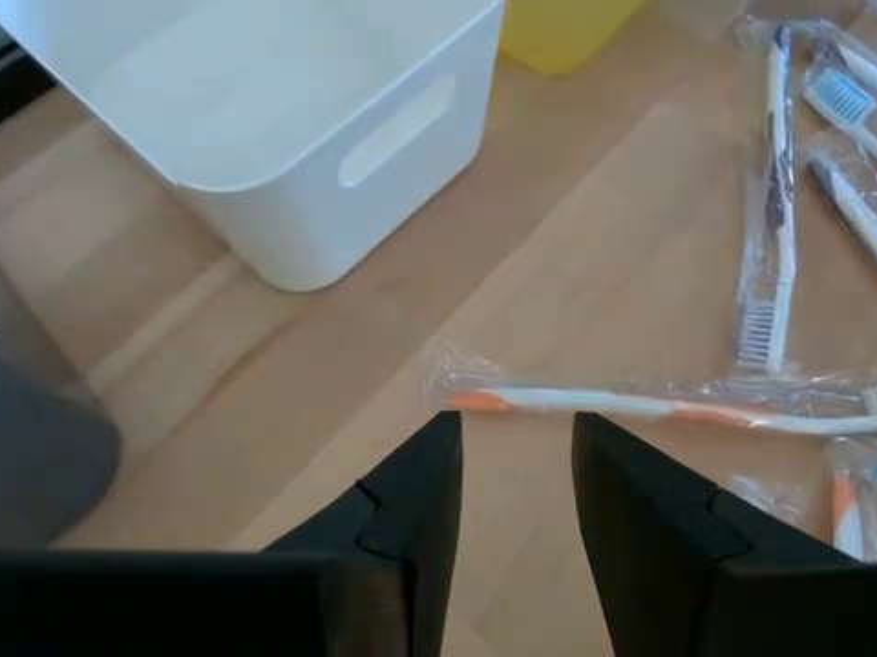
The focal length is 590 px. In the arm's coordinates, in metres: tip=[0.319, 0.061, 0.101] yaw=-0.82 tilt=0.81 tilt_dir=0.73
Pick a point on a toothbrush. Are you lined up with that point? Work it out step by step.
Toothbrush: pixel (843, 101)
Going straight down, the gripper lands at: (485, 526)
Offset right in the image ≈ 0.168 m
Offset up in the image ≈ 0.185 m
Image right, in the arm's axes = (cos(yaw), sin(yaw)) = (cos(-0.82), sin(-0.82)) = (0.682, -0.731)
Image up, in the arm's axes = (-sin(yaw), cos(yaw)) = (0.731, 0.682)
Move = offset right × image right + offset up × image up = 0.168 × (0.682, -0.731) + 0.185 × (0.731, 0.682) = (0.250, 0.003) m
Goal = tip + move = (0.319, 0.061) + (0.250, 0.003) = (0.569, 0.064) m
Length of the move = √(0.250² + 0.003²) = 0.250 m
Lined up (within 0.02 m)? 0.250 ≥ 0.02, so no
